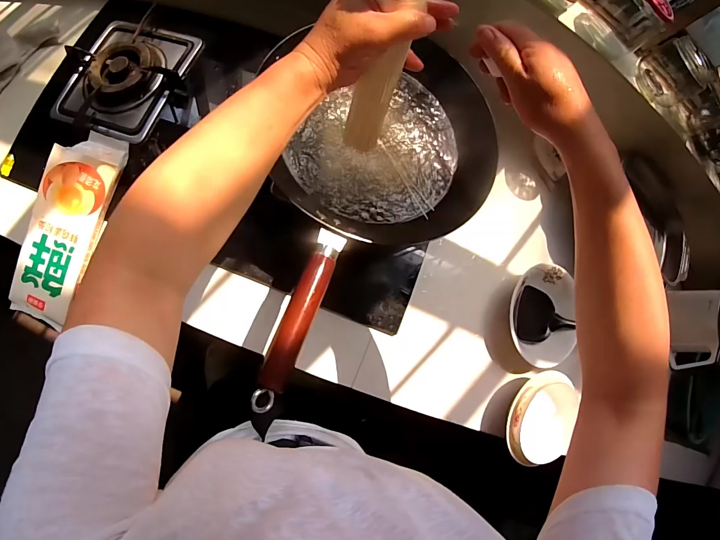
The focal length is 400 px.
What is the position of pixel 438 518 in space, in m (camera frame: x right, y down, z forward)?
(0.065, 0.185, 0.251)

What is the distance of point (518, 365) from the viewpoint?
669 mm

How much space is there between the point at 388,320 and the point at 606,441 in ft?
1.32

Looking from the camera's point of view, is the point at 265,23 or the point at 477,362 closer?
the point at 265,23

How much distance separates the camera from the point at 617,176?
23.9cm

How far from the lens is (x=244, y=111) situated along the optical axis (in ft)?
0.80

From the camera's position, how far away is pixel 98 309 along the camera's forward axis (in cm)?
21.0

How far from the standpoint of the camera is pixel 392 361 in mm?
601

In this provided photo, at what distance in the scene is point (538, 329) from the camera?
636 mm

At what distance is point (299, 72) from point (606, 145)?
23.2 cm

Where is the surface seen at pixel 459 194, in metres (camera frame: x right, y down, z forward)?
(0.135, -0.102, 0.510)

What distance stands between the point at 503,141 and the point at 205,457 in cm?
71.3

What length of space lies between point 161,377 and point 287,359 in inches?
7.36

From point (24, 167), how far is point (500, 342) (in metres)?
0.87

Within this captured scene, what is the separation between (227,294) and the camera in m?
0.55

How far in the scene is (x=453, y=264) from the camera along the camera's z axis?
64.7 centimetres

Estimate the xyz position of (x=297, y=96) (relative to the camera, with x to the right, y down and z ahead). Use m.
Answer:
(-0.043, -0.128, 0.265)

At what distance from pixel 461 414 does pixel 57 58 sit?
3.194 feet

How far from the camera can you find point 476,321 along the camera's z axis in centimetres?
65.2
